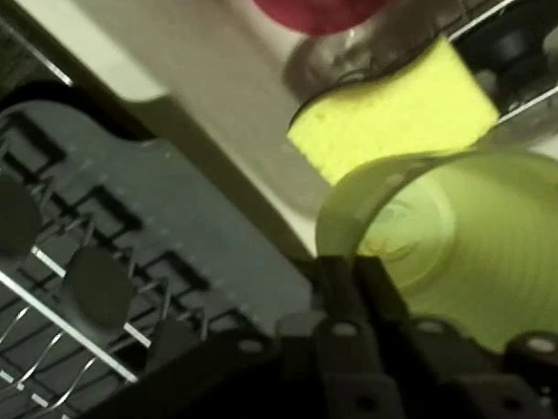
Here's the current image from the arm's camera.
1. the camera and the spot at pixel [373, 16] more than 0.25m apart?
Yes.
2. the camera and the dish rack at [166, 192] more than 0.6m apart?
No.
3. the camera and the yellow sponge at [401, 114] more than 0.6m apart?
No.
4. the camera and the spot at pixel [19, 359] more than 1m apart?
No.
